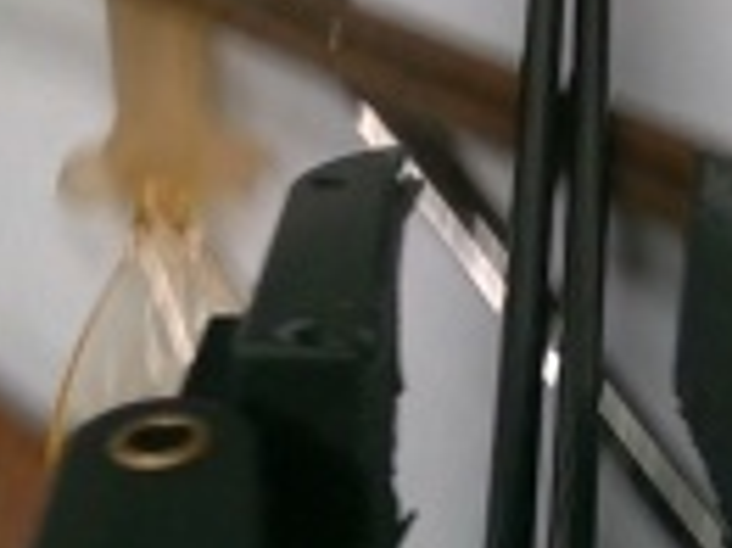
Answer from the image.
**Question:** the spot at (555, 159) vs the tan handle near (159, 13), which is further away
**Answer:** The tan handle near (159, 13)

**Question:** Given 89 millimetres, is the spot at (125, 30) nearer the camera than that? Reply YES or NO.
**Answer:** NO

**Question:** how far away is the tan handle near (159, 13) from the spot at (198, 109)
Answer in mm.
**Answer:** 16 millimetres

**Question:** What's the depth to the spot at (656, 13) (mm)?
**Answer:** 171 millimetres

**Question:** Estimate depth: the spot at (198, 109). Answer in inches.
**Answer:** 6.7 inches

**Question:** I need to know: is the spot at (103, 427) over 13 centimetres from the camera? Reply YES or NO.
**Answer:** NO

